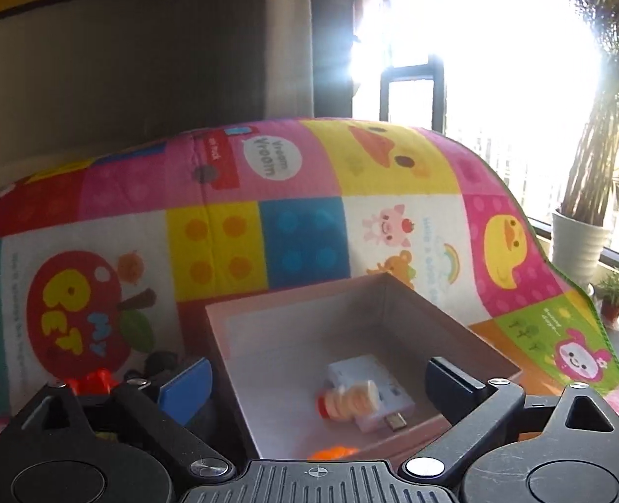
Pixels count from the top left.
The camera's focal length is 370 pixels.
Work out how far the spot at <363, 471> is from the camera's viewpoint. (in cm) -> It's 5.8cm away.
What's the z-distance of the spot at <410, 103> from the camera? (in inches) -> About 108.8in from the camera.
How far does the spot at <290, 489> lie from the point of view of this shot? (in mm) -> Around 53mm.
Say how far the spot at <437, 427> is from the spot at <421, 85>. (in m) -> Somewhere around 2.895m.
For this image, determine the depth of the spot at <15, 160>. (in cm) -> It's roughly 84.4cm from the lens.
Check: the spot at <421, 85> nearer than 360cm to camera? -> yes
